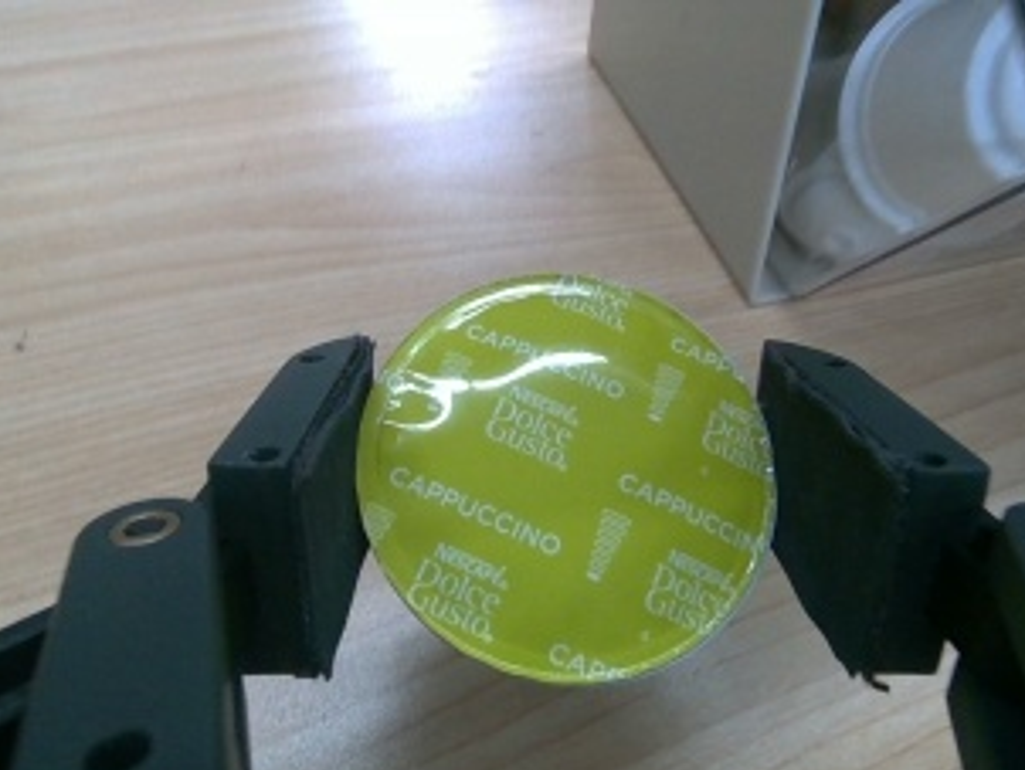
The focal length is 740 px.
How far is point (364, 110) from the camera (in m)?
0.237
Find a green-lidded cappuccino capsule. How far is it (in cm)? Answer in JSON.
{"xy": [565, 469], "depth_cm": 8.3}
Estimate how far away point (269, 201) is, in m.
0.211
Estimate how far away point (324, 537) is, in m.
0.078
